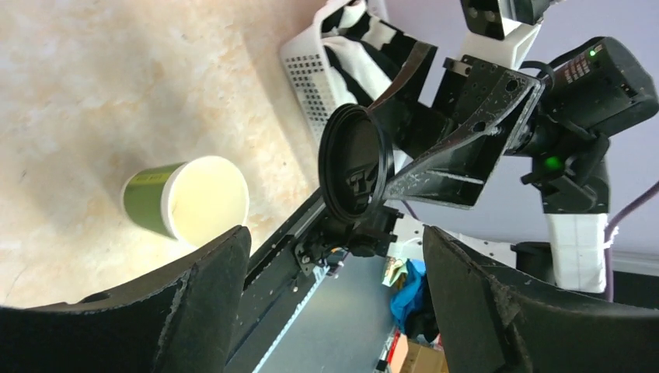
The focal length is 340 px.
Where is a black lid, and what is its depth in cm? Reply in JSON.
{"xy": [355, 155], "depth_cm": 26.4}
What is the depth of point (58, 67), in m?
0.30
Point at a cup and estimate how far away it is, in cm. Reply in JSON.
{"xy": [184, 198], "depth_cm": 35.2}
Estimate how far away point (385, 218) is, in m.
0.57
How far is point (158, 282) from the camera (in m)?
0.08
